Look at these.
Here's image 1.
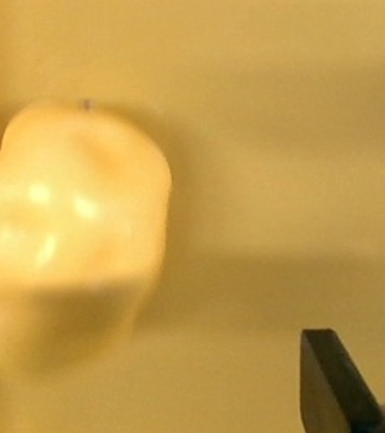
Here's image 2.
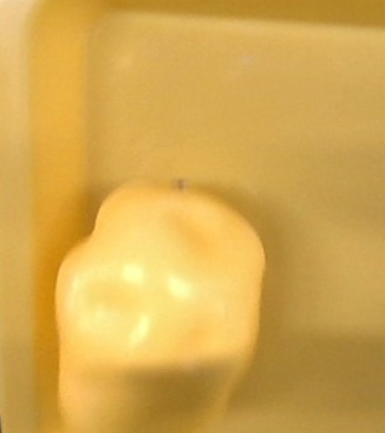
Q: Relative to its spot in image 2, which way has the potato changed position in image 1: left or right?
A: left
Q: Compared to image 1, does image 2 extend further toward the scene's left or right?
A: left
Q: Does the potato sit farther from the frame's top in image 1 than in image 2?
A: no
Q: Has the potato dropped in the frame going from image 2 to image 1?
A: no
